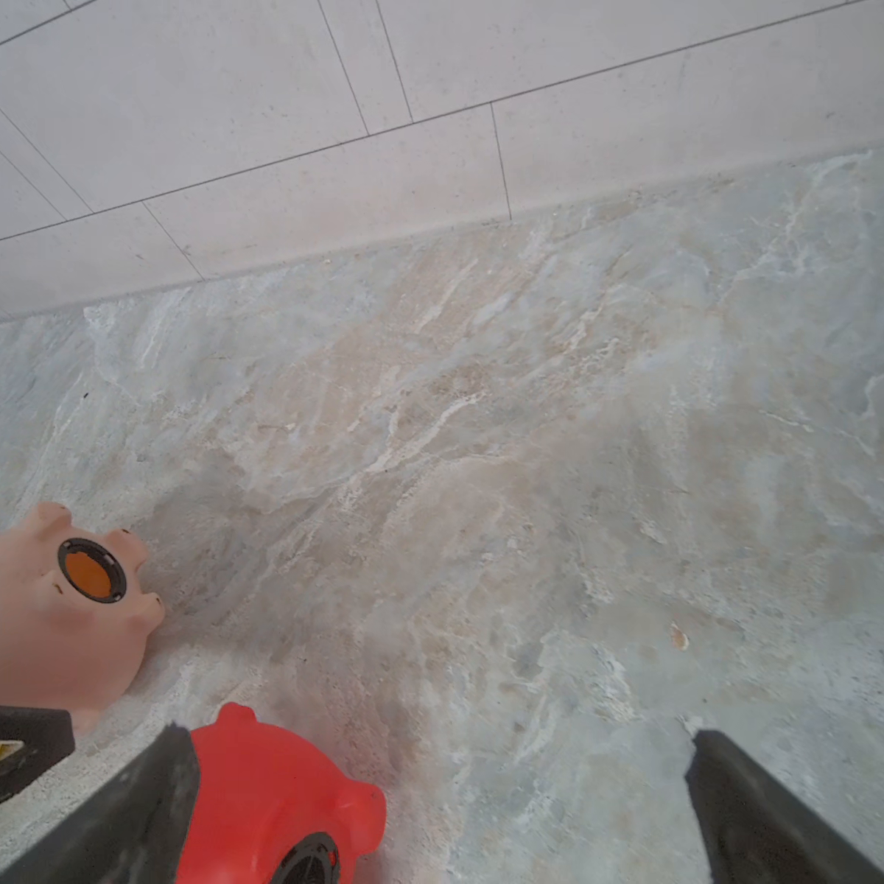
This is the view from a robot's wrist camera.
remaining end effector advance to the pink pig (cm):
14
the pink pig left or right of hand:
left
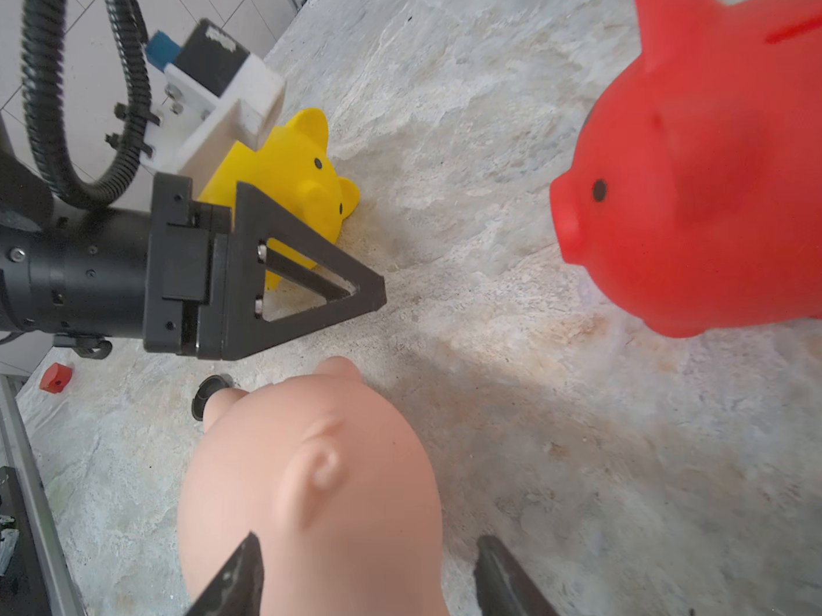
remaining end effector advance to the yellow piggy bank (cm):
22
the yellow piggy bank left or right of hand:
left
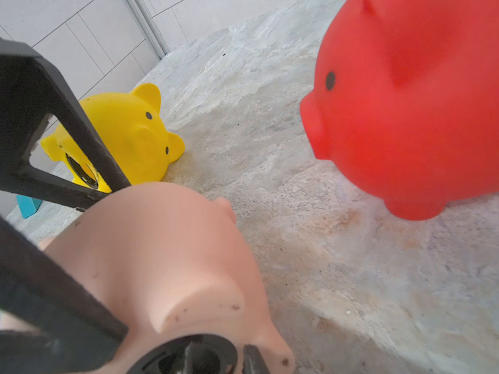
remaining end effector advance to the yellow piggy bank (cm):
19
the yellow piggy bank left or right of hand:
left
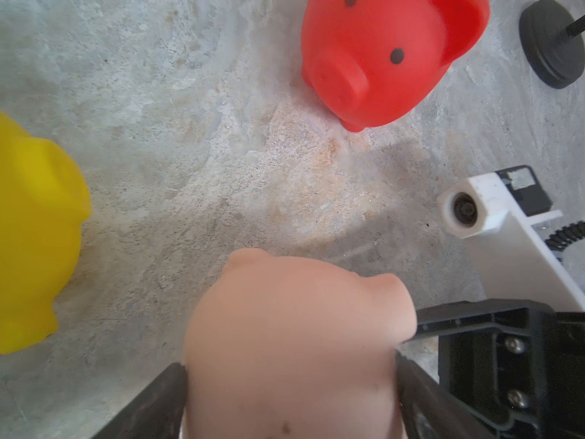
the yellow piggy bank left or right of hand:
left
